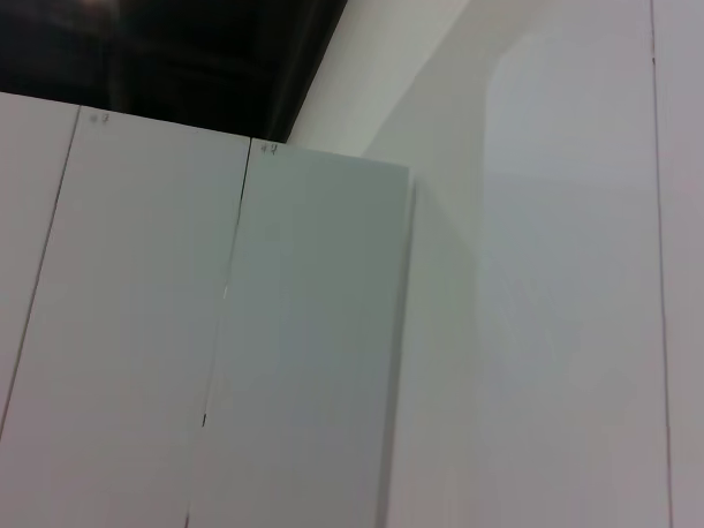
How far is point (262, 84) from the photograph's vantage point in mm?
5163

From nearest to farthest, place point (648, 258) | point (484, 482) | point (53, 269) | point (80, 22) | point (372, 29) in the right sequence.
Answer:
1. point (648, 258)
2. point (484, 482)
3. point (53, 269)
4. point (372, 29)
5. point (80, 22)

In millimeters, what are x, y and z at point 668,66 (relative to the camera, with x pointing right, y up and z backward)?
(316, 197, -702)

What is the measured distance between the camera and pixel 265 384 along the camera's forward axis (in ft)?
4.377

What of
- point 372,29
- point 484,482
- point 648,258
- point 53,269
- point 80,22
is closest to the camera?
point 648,258

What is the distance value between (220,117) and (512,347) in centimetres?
491.8

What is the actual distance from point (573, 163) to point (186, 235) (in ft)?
2.685

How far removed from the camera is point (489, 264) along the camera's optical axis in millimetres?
997

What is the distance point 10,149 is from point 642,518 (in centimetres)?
129.0

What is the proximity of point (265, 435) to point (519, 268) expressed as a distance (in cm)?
63.5

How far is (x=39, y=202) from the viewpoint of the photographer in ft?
4.529

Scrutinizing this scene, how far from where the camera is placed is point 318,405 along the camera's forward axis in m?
1.329

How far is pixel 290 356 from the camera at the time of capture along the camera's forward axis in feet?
4.424

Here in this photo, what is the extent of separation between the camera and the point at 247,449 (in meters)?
1.306

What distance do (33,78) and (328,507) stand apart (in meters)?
5.070

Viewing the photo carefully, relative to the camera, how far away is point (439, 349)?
44.37 inches

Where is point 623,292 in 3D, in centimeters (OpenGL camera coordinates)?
(27.5, -2.9, -71.0)

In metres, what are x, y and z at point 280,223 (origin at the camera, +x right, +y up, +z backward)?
(-0.145, 0.083, -1.416)

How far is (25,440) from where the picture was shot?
4.231ft

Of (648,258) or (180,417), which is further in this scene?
(180,417)

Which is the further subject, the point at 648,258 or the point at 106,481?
the point at 106,481

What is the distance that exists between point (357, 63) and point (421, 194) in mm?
834

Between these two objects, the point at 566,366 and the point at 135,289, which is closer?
the point at 566,366
